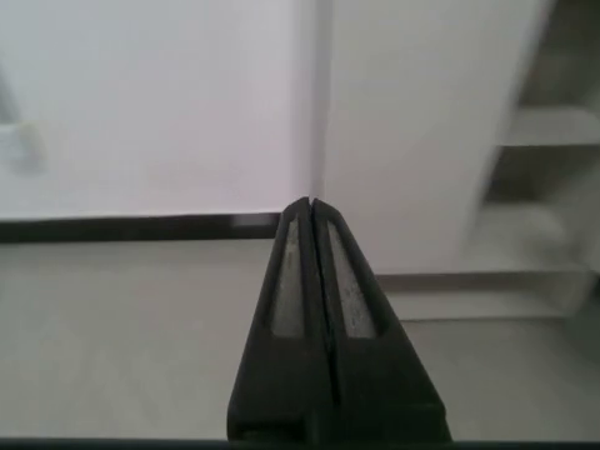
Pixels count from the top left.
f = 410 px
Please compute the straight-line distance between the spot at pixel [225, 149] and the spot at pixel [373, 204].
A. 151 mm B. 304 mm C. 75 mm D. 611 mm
B
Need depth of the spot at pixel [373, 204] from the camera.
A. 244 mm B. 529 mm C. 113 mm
B
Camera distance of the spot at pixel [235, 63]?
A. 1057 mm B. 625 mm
B
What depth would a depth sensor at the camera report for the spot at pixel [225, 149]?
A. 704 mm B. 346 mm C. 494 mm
A
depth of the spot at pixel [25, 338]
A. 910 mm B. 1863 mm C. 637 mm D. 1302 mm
C
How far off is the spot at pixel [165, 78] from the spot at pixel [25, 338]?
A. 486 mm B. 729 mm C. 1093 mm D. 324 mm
A
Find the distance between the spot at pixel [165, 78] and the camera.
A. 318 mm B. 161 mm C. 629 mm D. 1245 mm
C
